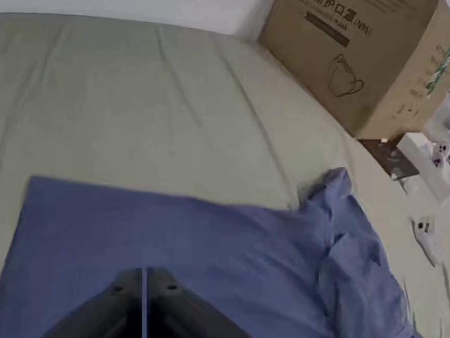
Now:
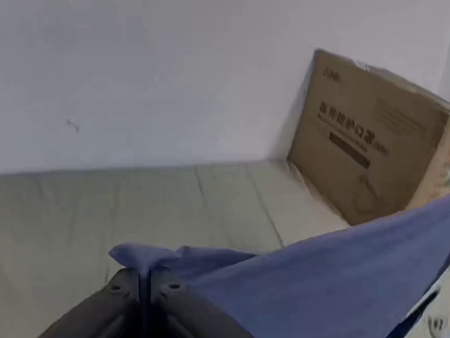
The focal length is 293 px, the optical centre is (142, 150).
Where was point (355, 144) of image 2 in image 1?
[334, 22]
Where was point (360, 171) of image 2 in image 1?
[337, 50]
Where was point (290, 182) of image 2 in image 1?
[259, 58]
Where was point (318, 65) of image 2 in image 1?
out of view
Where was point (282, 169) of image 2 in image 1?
[254, 49]
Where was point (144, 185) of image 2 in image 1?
[94, 29]
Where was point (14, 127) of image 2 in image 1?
out of view
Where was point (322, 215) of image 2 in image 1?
[293, 91]
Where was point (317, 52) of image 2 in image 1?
out of view
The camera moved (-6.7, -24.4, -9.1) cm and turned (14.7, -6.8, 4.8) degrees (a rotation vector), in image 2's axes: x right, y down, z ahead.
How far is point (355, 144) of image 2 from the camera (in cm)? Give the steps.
Same point in image 1: (334, 22)
Lens distortion: too large to triangulate
Depth ≈ 85.5 cm
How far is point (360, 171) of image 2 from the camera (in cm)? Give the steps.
Same point in image 1: (337, 50)
Lens distortion: too large to triangulate
Depth ≈ 83.7 cm
